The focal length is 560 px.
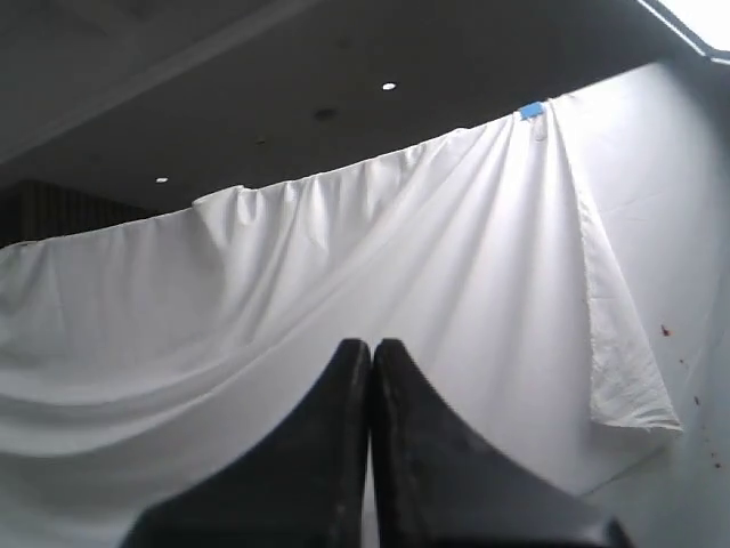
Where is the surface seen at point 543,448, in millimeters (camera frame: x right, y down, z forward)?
(366, 403, 1155)

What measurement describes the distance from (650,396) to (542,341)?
8.61 inches

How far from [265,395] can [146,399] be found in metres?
0.325

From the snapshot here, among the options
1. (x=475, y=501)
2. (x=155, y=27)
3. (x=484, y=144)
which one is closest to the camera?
(x=475, y=501)

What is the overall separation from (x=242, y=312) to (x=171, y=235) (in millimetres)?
309

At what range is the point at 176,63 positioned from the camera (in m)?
3.065

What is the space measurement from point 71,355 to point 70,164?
271.5 cm

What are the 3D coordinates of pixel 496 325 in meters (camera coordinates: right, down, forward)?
(0.287, 0.164, 1.219)

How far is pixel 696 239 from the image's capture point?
113.7cm

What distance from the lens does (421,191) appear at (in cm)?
131.7

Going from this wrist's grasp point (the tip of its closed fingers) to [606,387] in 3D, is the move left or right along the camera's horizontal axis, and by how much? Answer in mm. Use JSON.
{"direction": "right", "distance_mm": 470}

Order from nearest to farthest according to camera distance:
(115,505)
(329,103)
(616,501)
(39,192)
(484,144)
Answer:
(616,501) < (484,144) < (115,505) < (329,103) < (39,192)

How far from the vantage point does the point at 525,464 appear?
3.809 ft

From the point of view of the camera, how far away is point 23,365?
1593mm

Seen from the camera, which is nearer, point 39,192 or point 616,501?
point 616,501

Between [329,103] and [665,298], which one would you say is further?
[329,103]

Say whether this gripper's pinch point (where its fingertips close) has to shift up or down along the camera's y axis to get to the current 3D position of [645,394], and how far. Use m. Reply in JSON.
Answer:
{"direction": "down", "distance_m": 0.239}

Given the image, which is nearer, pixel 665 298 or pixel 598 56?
pixel 665 298

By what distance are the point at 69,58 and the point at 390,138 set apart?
1.956 metres

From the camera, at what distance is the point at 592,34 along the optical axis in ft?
9.441

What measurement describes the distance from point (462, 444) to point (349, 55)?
3135 mm

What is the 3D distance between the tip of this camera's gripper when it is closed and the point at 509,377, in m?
1.144

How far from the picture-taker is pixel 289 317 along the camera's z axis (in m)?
1.358

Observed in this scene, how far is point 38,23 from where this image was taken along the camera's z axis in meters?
2.964

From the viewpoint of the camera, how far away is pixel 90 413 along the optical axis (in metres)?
1.471

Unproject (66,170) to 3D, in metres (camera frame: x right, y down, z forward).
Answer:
(-2.048, -0.548, 3.909)

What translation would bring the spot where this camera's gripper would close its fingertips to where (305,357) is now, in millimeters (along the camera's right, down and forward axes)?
(-141, 220, 1208)
